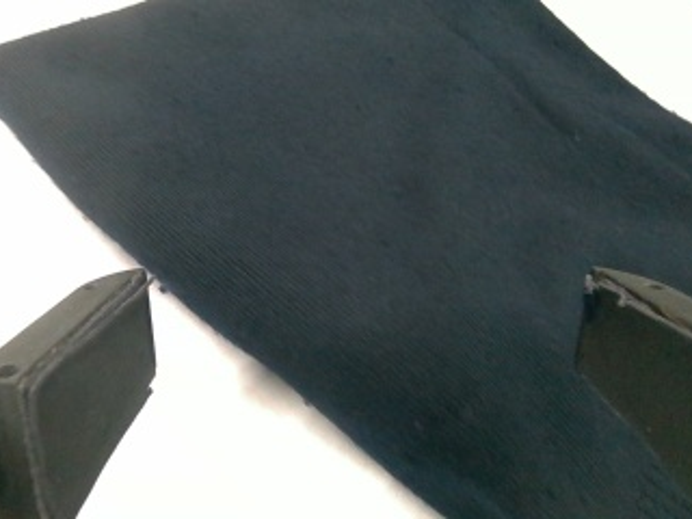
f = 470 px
<question>Please give distance of point <245, 150> from point <448, 470>. Use cm.</question>
<answer>13.0</answer>
<question>Tell me the distance from the viewpoint to point <375, 308>. Use cm.</question>
<answer>15.8</answer>
<question>How far from the camera would you say point <677, 386> is (cm)?</question>
<answer>7.8</answer>
<question>Let me know the depth of point <448, 470>. Use cm.</question>
<answer>13.2</answer>
<question>Depth reading at point <299, 200> (cm)?</question>
<answer>17.5</answer>
<question>Work out which of point <61, 280> and point <245, 150> is closer to the camera.</question>
<answer>point <61, 280></answer>
